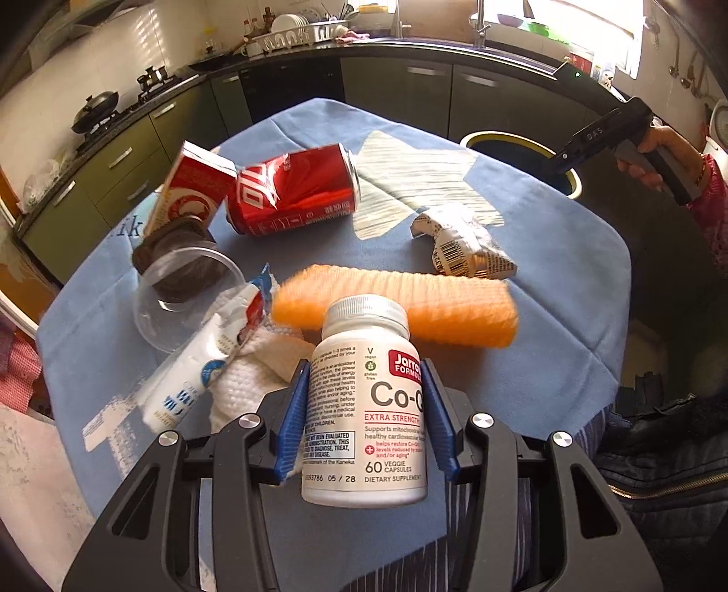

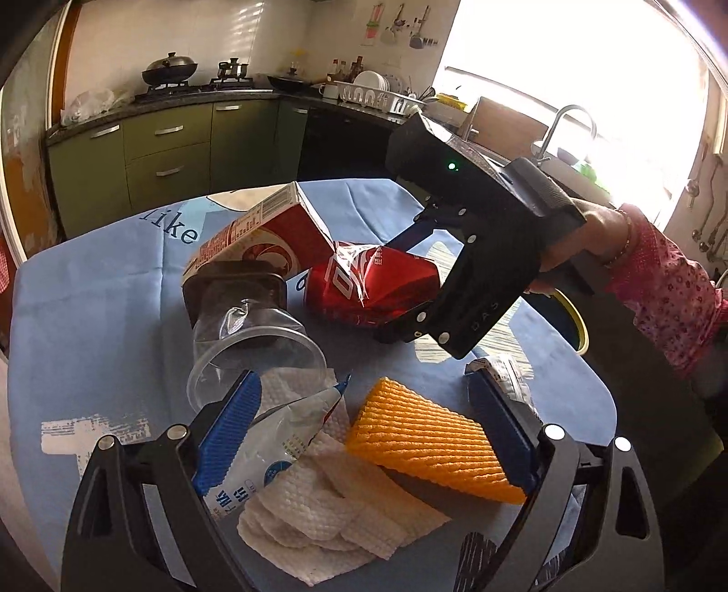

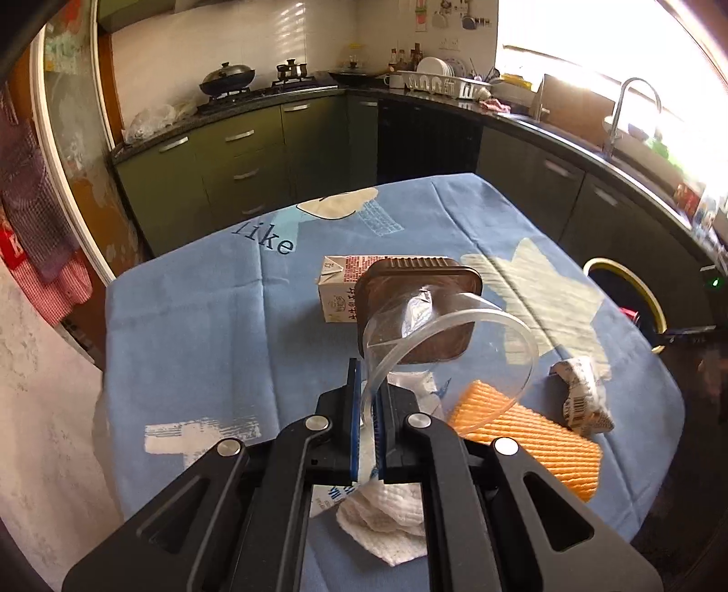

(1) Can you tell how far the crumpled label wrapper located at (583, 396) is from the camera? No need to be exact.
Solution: 169 mm.
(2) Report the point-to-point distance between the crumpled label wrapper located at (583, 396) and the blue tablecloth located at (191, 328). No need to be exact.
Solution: 371 mm.
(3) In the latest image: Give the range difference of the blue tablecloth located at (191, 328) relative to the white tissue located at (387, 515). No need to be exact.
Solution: 115 mm.
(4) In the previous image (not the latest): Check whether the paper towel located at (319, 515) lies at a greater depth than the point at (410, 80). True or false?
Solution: False.
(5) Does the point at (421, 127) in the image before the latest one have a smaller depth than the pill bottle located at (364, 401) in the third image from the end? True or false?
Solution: False.
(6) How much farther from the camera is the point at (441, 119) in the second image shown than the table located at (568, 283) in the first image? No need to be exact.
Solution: 1001 mm.
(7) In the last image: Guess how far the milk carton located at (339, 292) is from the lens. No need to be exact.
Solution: 231 mm.
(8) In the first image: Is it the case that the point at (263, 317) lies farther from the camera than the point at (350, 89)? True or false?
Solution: False.
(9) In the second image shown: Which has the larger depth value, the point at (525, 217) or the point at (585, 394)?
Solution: The point at (585, 394).
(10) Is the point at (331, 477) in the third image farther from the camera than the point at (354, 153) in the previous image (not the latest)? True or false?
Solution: False.
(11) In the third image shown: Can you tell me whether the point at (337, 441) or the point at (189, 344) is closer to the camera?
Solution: The point at (337, 441).
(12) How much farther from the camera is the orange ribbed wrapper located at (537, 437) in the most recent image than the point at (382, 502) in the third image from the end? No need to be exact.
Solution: 83 mm.
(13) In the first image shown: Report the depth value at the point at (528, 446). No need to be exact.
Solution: 67 mm.
